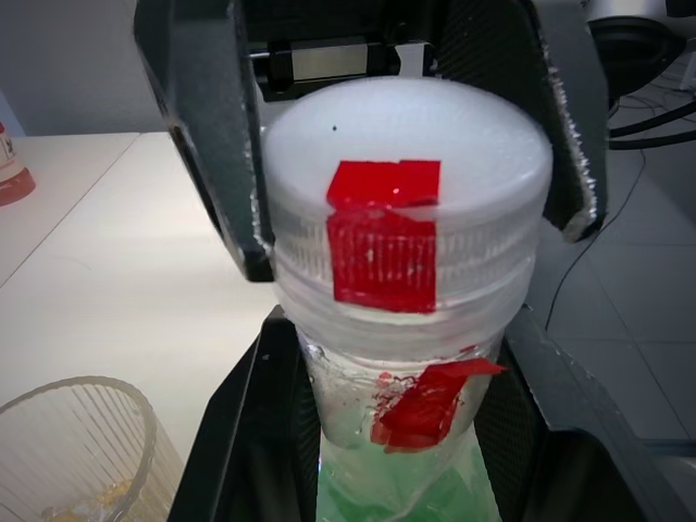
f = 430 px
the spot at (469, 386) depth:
6.0 cm
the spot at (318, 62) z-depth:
10.1 cm
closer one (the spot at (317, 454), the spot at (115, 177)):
the spot at (317, 454)
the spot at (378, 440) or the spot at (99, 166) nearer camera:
the spot at (378, 440)
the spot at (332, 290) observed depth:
5.2 cm
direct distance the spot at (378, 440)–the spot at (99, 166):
56.3 cm
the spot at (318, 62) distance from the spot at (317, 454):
8.4 cm
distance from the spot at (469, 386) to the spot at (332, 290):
2.5 cm
